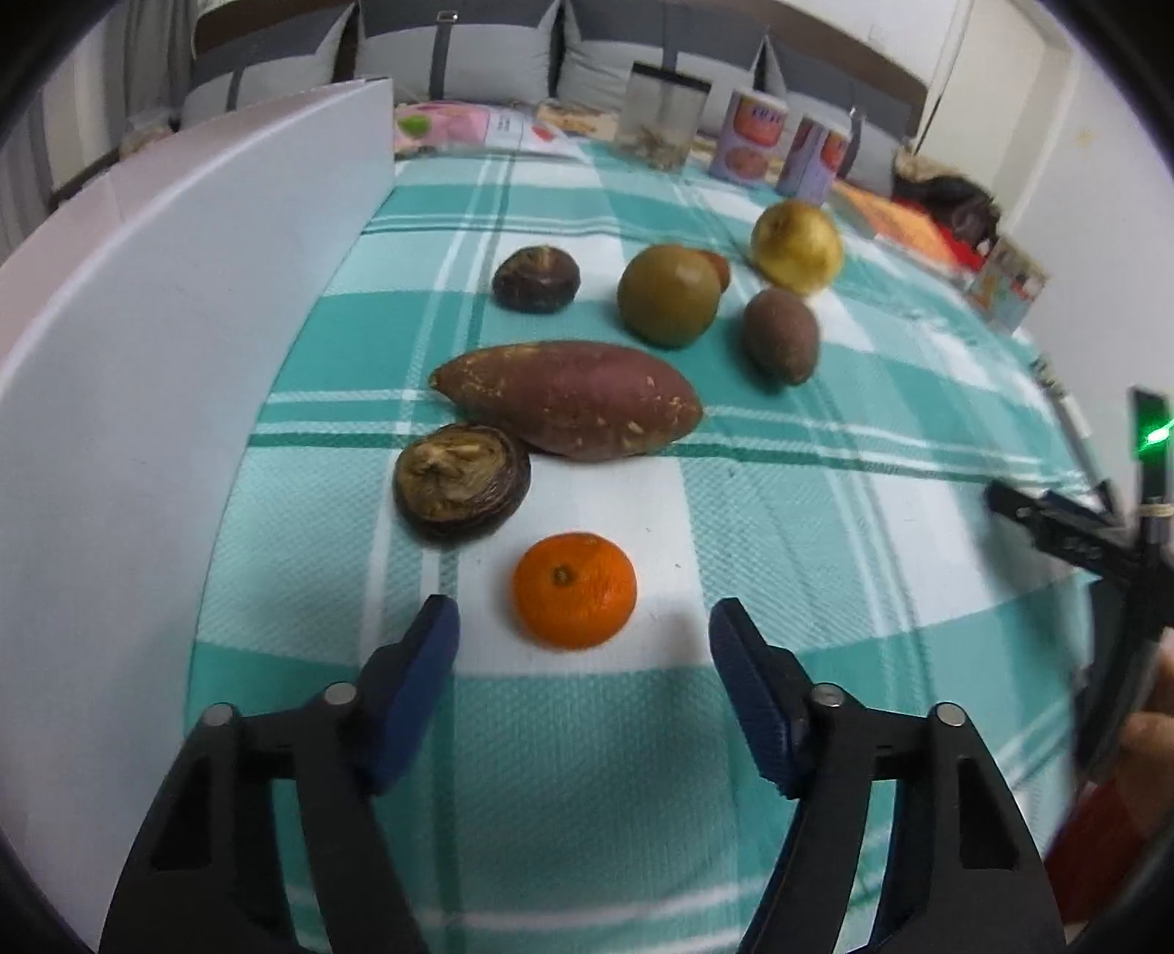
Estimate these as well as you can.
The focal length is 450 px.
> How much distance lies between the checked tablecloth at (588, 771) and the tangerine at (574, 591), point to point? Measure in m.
0.050 meters.
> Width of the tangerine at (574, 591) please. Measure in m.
0.034 meters.
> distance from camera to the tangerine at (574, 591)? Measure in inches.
4.3 inches.
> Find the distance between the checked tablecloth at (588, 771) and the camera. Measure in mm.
104 millimeters.
